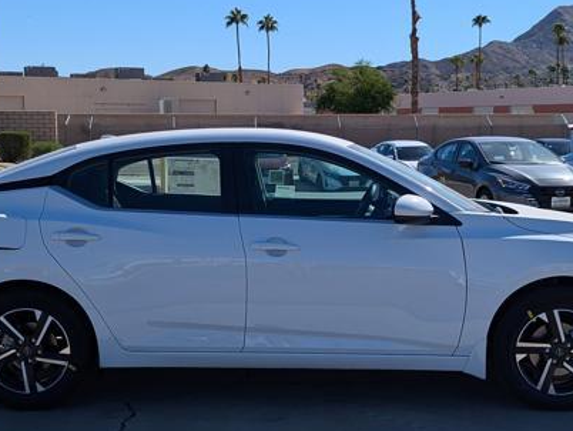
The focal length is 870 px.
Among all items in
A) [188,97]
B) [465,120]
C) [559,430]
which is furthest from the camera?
[188,97]

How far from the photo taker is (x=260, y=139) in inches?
207

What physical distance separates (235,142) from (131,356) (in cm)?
142

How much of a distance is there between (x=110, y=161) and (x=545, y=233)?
2.62m

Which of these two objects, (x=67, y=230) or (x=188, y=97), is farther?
(x=188, y=97)

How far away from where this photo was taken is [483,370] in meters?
5.11

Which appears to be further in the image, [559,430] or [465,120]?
[465,120]

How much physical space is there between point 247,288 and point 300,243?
1.31 ft

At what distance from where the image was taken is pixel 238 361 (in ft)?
16.7

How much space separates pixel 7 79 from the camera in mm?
57782

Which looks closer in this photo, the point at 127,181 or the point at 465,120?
the point at 127,181

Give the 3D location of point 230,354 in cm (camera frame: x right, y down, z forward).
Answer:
(-33, 81, 507)

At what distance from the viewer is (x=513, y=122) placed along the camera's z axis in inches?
1547

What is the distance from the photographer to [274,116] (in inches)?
1581

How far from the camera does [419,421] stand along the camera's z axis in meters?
5.05

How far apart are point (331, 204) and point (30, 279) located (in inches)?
71.0

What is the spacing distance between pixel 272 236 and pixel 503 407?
5.82 ft

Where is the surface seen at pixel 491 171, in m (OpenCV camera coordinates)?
(3.37, -0.72, 14.46)

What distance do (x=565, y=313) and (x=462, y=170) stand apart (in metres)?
10.3

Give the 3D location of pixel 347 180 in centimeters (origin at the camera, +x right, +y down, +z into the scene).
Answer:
(36, -21, 520)

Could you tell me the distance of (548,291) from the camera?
16.6 feet

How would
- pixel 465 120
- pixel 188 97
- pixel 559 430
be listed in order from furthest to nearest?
1. pixel 188 97
2. pixel 465 120
3. pixel 559 430

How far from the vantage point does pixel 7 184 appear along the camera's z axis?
522 cm
